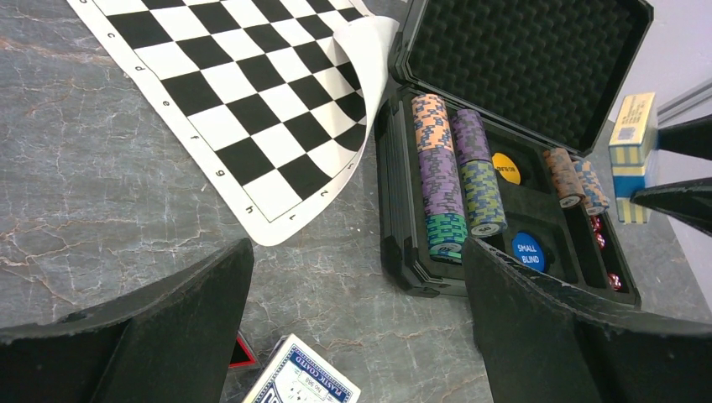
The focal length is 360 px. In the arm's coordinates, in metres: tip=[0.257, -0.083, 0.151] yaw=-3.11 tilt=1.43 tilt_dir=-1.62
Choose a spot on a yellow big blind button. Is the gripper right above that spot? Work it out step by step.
Yellow big blind button: at (503, 163)
Where the gripper would land: (261, 319)
Error right in the picture ≈ 0.259 m
Error up in the picture ≈ 0.202 m
Picture right, in the arm's axes = (cos(yaw), sin(yaw)) = (cos(-3.11), sin(-3.11)) = (-1.000, -0.032)
Picture up, in the arm's axes = (-sin(yaw), cos(yaw)) = (0.032, -1.000)
Move = error right · picture right + error up · picture up = 0.259 · (-1.000, -0.032) + 0.202 · (0.032, -1.000) = (-0.253, -0.210) m
Target = tip + move = (0.257, -0.083) + (-0.253, -0.210) = (0.004, -0.293) m
Distance to move = √((-0.253)² + (-0.210)²) = 0.329 m
Lined up (within 0.02 m)? 0.329 ≥ 0.02, so no
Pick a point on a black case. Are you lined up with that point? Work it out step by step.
Black case: at (522, 60)
Where the gripper would land: (261, 319)
Error right in the picture ≈ 0.259 m
Error up in the picture ≈ 0.320 m
Picture right, in the arm's axes = (cos(yaw), sin(yaw)) = (cos(-3.11), sin(-3.11)) = (-1.000, -0.032)
Picture up, in the arm's axes = (-sin(yaw), cos(yaw)) = (0.032, -1.000)
Move = error right · picture right + error up · picture up = 0.259 · (-1.000, -0.032) + 0.320 · (0.032, -1.000) = (-0.249, -0.328) m
Target = tip + move = (0.257, -0.083) + (-0.249, -0.328) = (0.008, -0.411) m
Distance to move = √((-0.249)² + (-0.328)²) = 0.412 m
Lined up (within 0.02 m)? 0.412 ≥ 0.02, so no
